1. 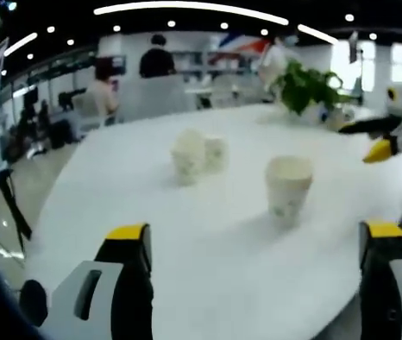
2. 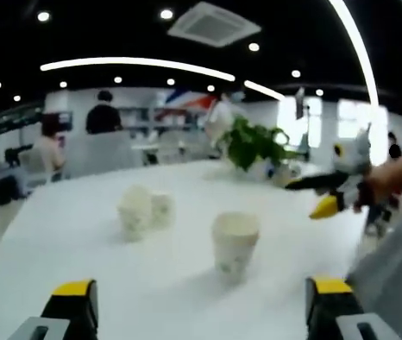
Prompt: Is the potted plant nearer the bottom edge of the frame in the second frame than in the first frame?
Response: yes

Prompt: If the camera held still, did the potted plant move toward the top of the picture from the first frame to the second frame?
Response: no

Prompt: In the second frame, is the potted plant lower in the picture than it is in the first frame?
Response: yes

